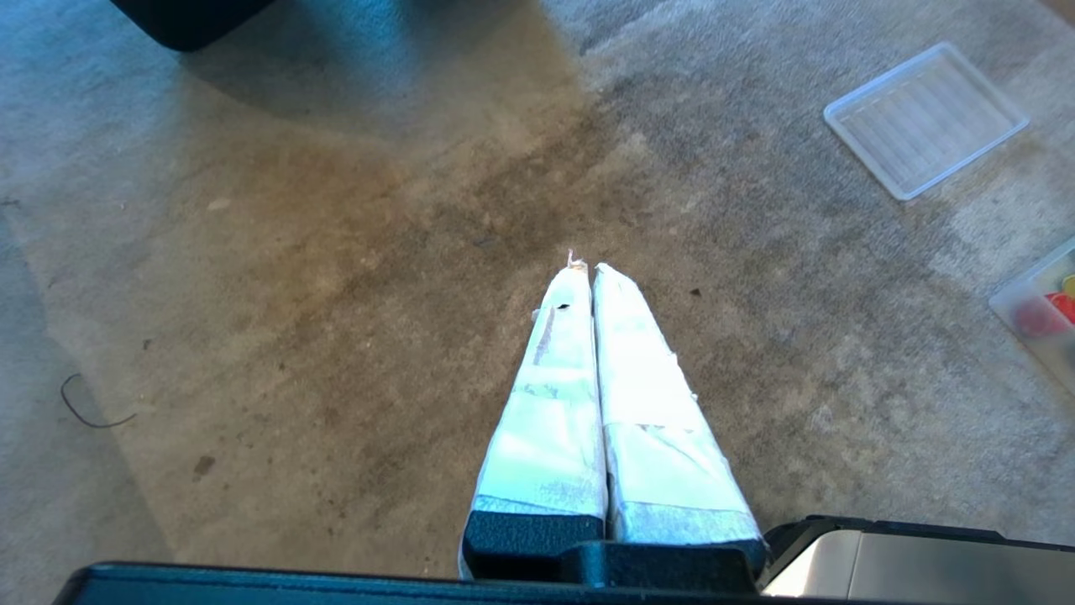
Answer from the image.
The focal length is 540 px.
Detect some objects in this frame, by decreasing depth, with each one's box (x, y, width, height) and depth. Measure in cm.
clear plastic container: [824, 43, 205, 158]; 83.8 cm
clear plastic container: [989, 238, 86, 155]; 70.1 cm
red object: [1014, 292, 61, 46]; 70.1 cm

